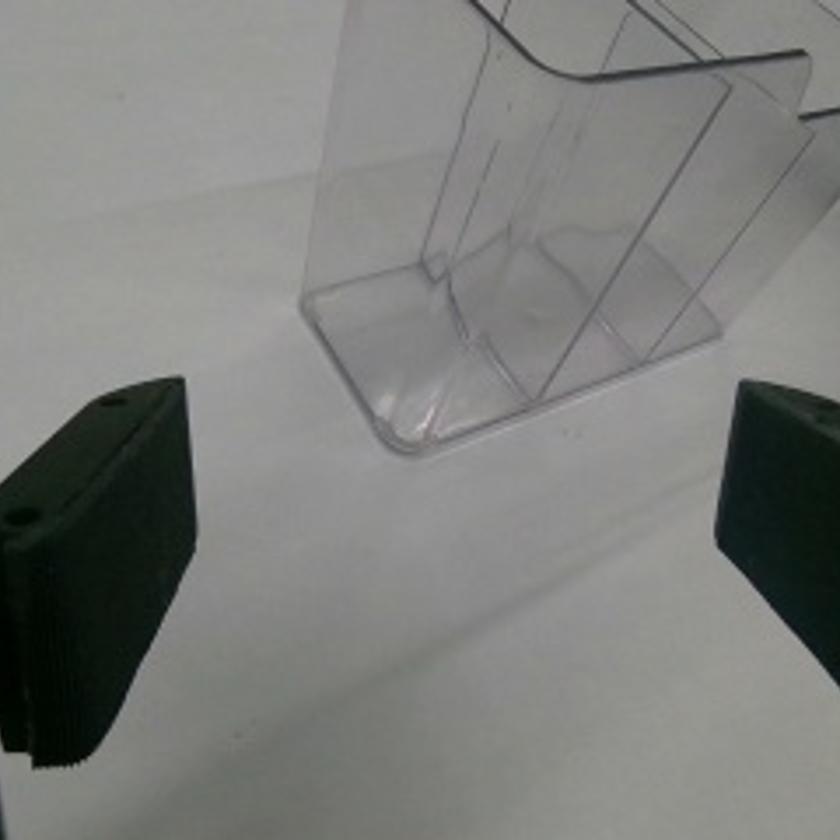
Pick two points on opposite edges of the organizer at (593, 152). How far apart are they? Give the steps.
True size ≈ 13.1 cm
Edges: (313, 227), (813, 227)
Size in pixels = 813 - 313 = 500 px
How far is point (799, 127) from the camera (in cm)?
15.4
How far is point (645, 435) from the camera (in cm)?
21.2
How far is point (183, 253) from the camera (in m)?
0.211
